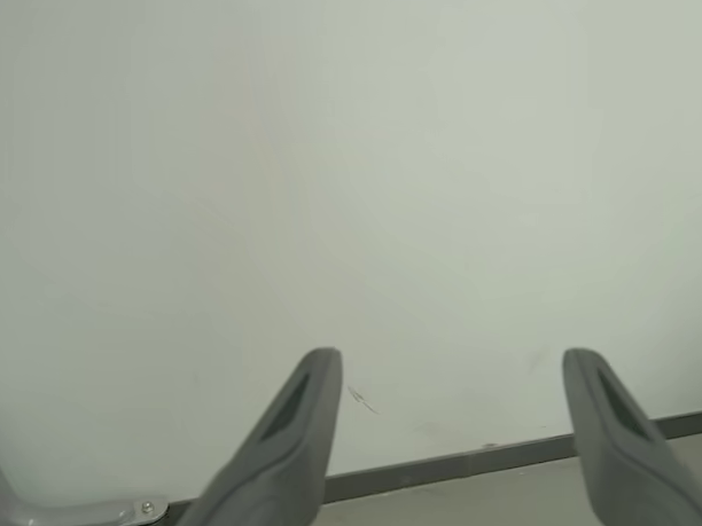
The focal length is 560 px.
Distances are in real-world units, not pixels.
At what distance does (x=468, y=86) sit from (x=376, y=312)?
32.6cm

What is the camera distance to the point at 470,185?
2.455 ft

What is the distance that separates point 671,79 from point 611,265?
0.882 feet

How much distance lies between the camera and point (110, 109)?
0.712m

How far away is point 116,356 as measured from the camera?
80.1 centimetres

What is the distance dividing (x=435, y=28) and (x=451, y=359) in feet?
1.484

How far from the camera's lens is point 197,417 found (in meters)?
0.836

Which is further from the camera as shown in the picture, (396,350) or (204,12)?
(396,350)

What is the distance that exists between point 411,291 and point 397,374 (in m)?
0.135

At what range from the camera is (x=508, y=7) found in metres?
0.682

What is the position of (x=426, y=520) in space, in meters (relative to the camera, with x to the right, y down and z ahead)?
(0.112, 0.399, 0.817)

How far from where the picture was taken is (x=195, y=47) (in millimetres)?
695

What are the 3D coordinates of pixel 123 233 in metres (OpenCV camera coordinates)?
(-0.275, -0.034, 0.754)

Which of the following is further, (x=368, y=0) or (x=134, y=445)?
(x=134, y=445)

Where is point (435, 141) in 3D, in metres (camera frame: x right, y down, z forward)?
(0.110, -0.157, 0.730)

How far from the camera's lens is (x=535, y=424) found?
2.873ft

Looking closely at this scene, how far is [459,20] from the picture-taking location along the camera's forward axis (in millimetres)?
687

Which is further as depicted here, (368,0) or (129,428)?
(129,428)

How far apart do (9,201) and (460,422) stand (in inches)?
26.29

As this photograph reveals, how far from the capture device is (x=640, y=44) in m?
0.695

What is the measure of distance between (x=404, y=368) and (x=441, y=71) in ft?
1.362
